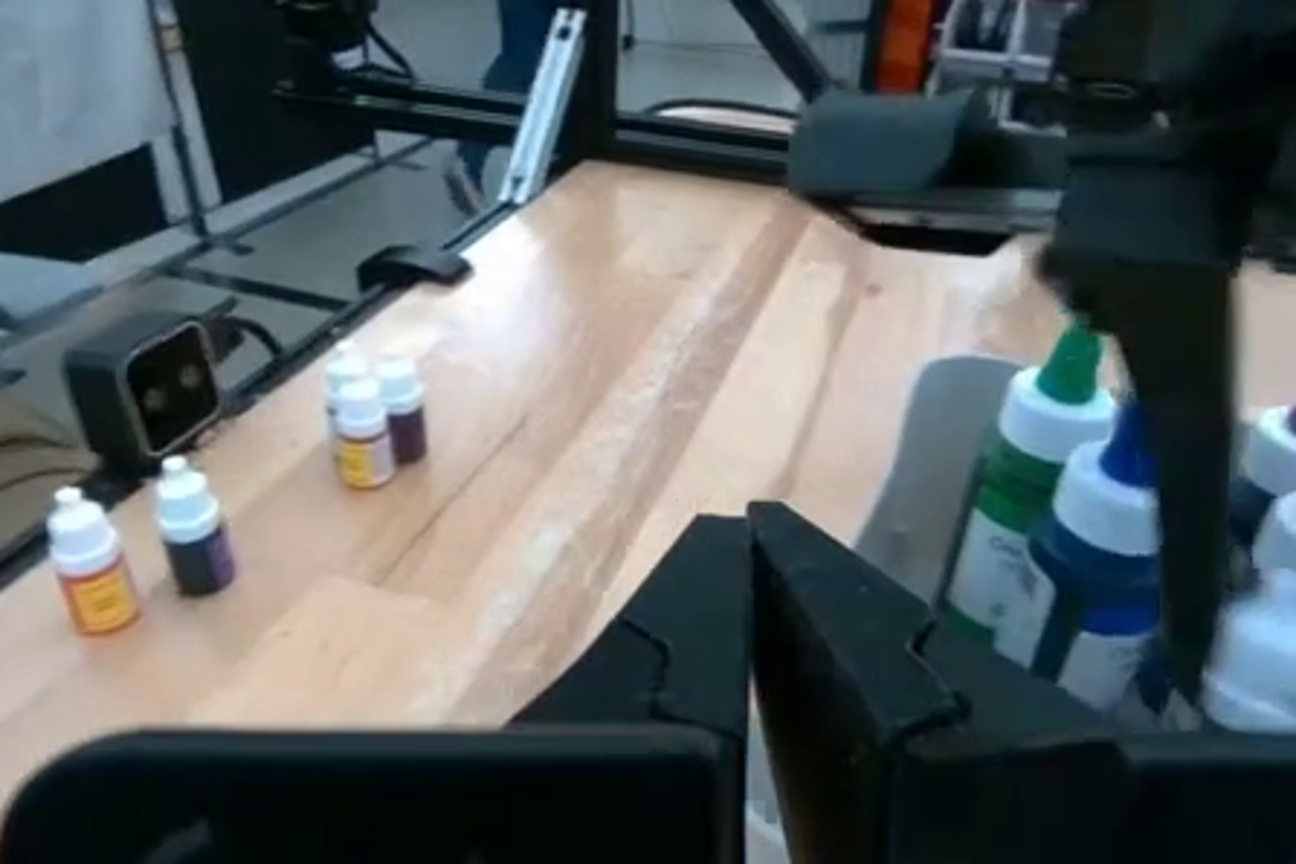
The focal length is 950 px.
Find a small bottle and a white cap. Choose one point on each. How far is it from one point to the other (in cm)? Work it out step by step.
Small bottle: at (85, 543), depth: about 27.7 cm
White cap: at (189, 514), depth: about 29.3 cm
Offset across the image: about 2.4 cm
Depth offset = 29.3 - 27.7 = 1.6 cm
Total distance = sqrt(offset across the image^2 + depth offset^2) = sqrt(2.4^2 + 1.6^2) = 2.9 cm
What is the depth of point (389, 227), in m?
2.78
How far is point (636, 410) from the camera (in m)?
0.42
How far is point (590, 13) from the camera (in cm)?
66.5
